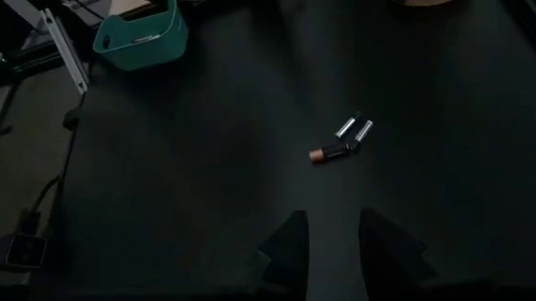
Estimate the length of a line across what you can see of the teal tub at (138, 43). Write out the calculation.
True size ≈ 16.3 cm
Edges: (95, 51), (185, 26)
Size in pixels = √((185 - 95)² + (51 - 26)²) = 93 px
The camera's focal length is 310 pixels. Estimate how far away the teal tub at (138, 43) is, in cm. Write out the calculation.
Depth = focal length × true size / size in pixels = 310 × 16.3 / 93 = 54.3 cm
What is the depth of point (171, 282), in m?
0.366
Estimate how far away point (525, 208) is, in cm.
30.5
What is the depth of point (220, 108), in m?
0.469
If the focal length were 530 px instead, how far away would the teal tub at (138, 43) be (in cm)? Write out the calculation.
Depth = focal length × true size / size in pixels = 530 × 16.3 / 93 = 92.9 cm
